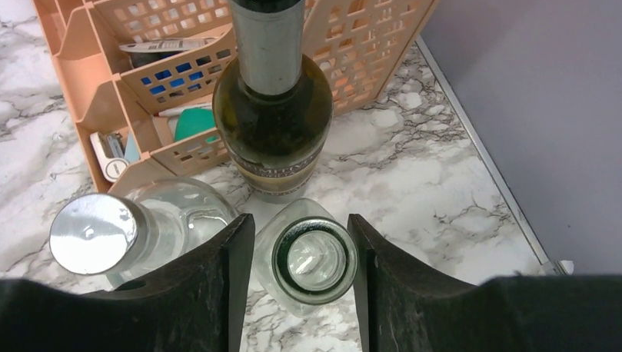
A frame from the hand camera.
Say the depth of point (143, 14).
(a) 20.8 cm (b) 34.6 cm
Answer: b
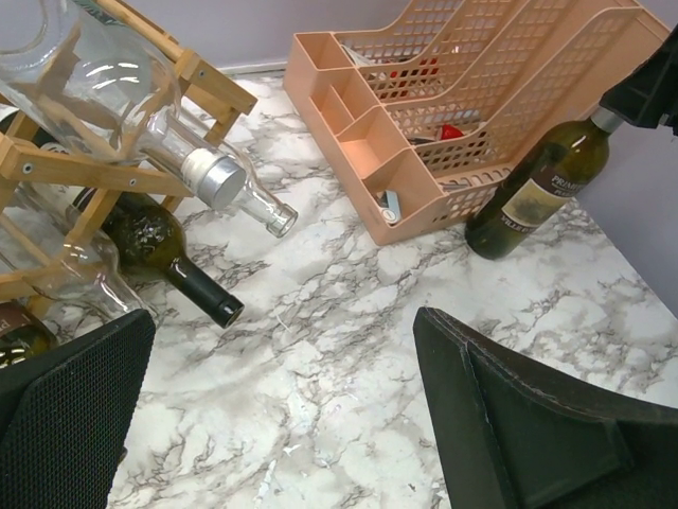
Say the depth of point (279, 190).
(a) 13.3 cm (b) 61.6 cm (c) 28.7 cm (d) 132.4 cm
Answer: b
